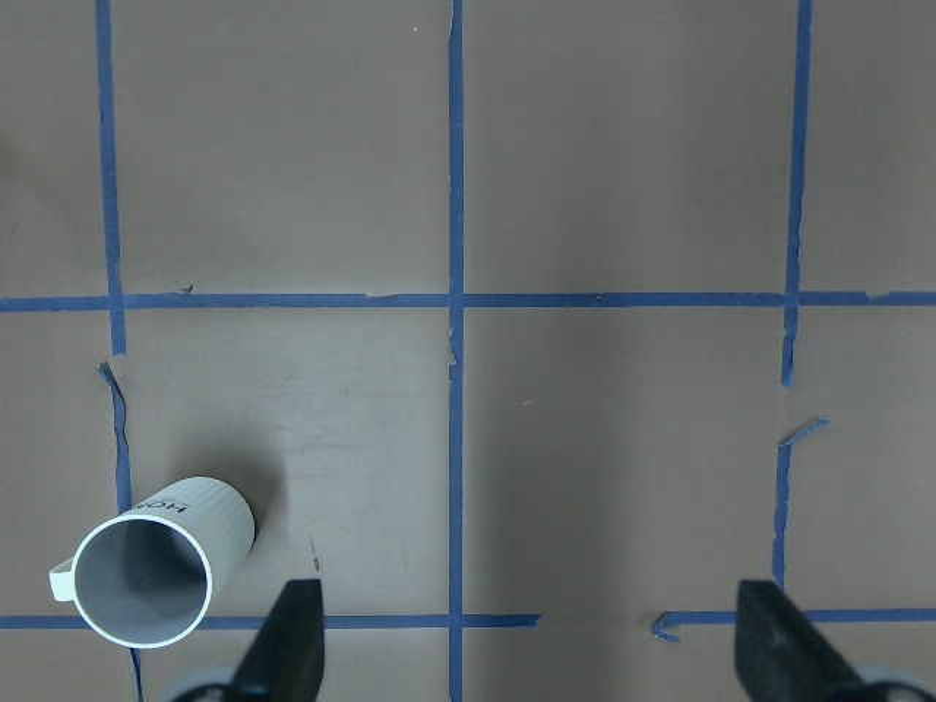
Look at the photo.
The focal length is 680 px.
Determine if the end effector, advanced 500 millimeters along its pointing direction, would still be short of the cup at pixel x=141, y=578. No.
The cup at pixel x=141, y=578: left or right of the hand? Left, that's it.
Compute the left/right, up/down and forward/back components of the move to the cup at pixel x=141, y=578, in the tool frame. It's 234 millimeters to the left, 124 millimeters down and 275 millimeters forward in the gripper's frame.
